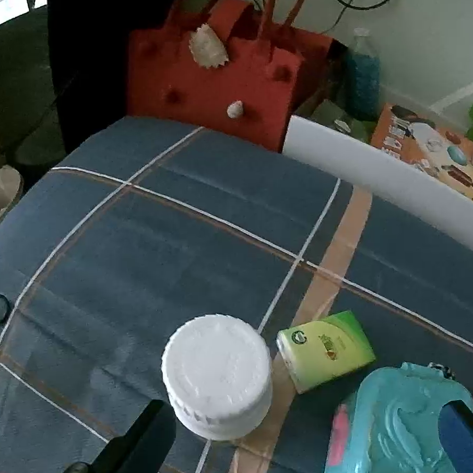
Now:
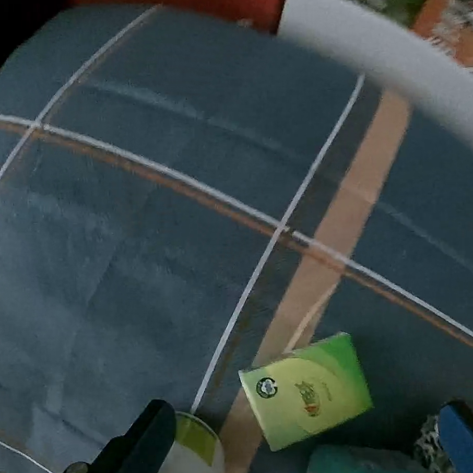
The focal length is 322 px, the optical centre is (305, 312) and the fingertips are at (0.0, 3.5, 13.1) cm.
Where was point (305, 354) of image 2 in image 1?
[324, 320]
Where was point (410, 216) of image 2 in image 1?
[383, 256]
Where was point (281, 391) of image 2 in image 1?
[309, 340]
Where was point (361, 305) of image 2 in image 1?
[357, 306]
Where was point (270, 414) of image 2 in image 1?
[302, 357]
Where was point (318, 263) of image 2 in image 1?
[324, 279]
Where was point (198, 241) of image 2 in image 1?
[247, 262]
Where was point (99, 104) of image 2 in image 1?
[174, 180]
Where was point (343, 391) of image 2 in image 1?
[353, 344]
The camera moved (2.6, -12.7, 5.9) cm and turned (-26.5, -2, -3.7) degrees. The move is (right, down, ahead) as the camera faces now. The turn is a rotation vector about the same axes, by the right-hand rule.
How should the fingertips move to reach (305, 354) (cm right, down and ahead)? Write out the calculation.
Match in image 1: (324, 320)
Lens distortion: small
Corrected for the turn = (324, 320) rotated by (26.5, 2, 3.7) degrees = (343, 163)
Shift in y = 163 - 354 = -191 px
Pixels from centre = 163 - 312 = -149 px
Depth = (focal length * move down - pixels from centre * move ahead) / shift = (322 * (-12.7) - (-149) * 5.9) / (-191) = (-4089.4 - (-879.1)) / (-191) = -3210.3 / (-191) = 16.8 cm
Right of the camera = (x - centre x) * depth / focal length = (305 - 305) * 16.8 / 322 = 0.0 cm
Down from the camera = (y - centre y) * depth / focal length = (354 - 312) * 16.8 / 322 = 2.2 cm
From the fingertips = (right, down, depth) - fingertips = (0.0, 2.2, 16.8) - (0.0, 3.5, 13.1) = (0.0, -1.3, 3.7) cm
If I closed now, would that point be between the fingertips? no
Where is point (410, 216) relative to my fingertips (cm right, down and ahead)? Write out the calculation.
Match in image 1: (383, 256)
Lens distortion: noticeable, but triangulation still works here
Corrected for the turn = (383, 256) rotated by (26.5, 2, 3.7) degrees = (424, 81)
Shift in y = 81 - 216 = -135 px
Pixels from centre = 81 - 312 = -231 px
Depth = (focal length * move down - pixels from centre * move ahead) / shift = (322 * (-12.7) - (-231) * 5.9) / (-135) = (-4089.4 - (-1362.9)) / (-135) = -2726.5 / (-135) = 20.2 cm
Right of the camera: about 7.1 cm
Down from the camera: about -6.5 cm
From the fingertips = (right, down, depth) - fingertips = (7.1, -6.5, 20.2) - (0.0, 3.5, 13.1) = (7.1, -10.0, 7.1) cm
If I closed now, would that point be between the fingertips? no
